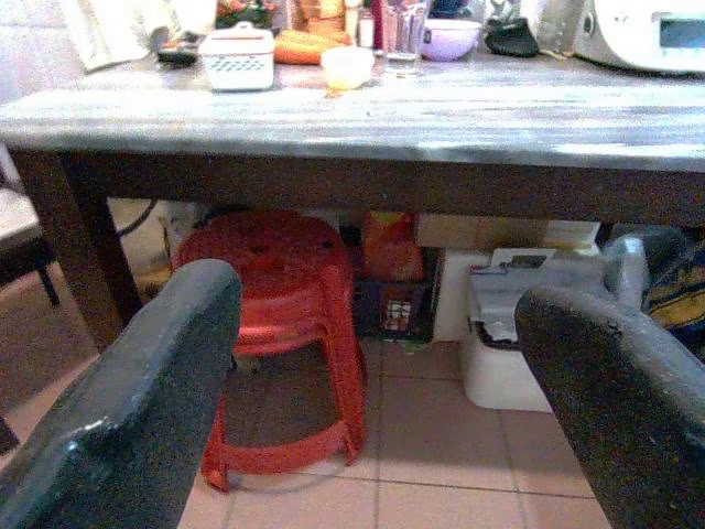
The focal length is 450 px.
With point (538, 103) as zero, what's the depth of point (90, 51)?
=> 0.444 m farther.
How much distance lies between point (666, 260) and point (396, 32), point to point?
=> That's roughly 0.839 m.
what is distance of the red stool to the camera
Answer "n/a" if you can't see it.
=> Roughly 0.691 m from the viewpoint.
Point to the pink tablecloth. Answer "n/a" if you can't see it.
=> n/a
